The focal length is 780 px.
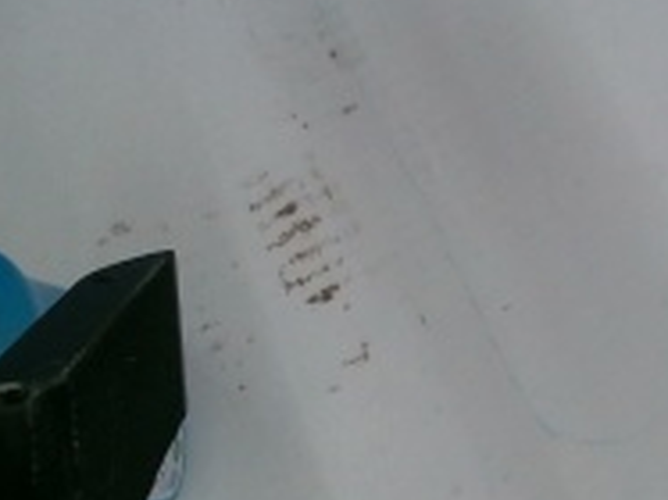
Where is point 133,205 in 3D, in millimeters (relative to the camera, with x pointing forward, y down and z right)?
(378, -21, -95)

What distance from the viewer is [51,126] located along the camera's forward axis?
39.1cm

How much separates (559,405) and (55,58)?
0.299 metres

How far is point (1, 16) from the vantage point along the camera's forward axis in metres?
0.409

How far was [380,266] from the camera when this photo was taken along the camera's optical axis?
36.4 centimetres

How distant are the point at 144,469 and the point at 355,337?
0.884ft

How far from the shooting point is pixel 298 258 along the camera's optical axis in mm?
367

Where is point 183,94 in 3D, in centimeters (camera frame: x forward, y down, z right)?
(39.2, -7.7, -7.4)

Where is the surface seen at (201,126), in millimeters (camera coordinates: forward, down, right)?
(387, -61, -64)

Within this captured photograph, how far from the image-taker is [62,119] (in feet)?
1.286

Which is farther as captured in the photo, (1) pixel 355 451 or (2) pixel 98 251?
(2) pixel 98 251

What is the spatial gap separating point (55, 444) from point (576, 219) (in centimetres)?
32.9

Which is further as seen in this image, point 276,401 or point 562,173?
point 562,173

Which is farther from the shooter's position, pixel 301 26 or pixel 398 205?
pixel 301 26

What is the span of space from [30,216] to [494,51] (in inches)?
9.52

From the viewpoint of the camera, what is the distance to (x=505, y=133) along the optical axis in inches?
14.92

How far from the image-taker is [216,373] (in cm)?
35.4

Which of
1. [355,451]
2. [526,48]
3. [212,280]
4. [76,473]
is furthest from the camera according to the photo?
[526,48]

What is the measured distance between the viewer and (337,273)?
0.364 meters

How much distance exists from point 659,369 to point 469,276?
9.5cm

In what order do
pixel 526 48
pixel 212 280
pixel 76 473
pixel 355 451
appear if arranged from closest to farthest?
pixel 76 473 → pixel 355 451 → pixel 212 280 → pixel 526 48

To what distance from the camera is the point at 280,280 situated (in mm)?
364

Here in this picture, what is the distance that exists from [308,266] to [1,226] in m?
0.148
